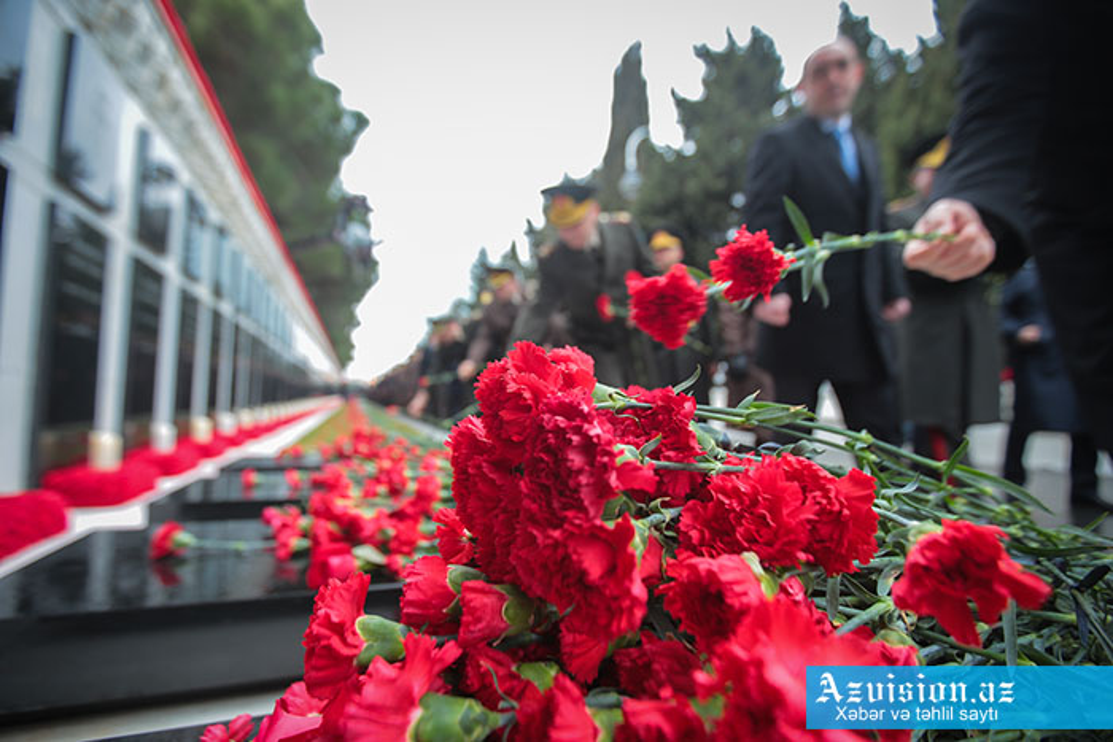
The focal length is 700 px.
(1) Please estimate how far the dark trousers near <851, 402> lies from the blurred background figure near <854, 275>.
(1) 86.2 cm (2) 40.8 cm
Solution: (2) 40.8 cm
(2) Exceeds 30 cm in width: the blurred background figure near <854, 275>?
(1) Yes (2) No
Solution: (1) Yes
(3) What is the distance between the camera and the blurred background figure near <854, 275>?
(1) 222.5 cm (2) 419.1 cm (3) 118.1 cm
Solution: (1) 222.5 cm
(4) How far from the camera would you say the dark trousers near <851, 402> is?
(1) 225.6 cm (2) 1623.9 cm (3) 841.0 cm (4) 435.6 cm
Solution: (1) 225.6 cm
